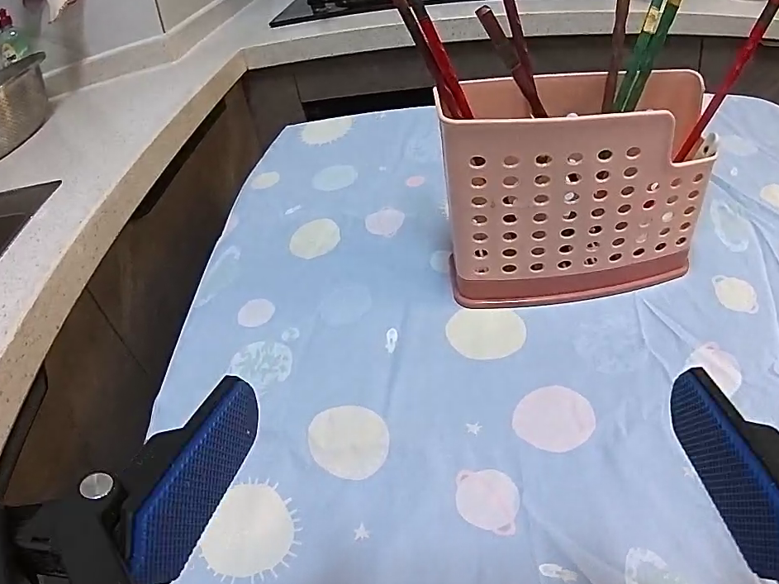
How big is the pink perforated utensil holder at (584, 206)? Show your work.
True span ≈ 16.0 cm
Edge pixels: (572, 73), (591, 297)
Span in the image = √((591 - 572)² + (297 - 73)²) = 225 px
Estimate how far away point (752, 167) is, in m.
0.480
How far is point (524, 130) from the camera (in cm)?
27.5
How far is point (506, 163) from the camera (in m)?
0.293
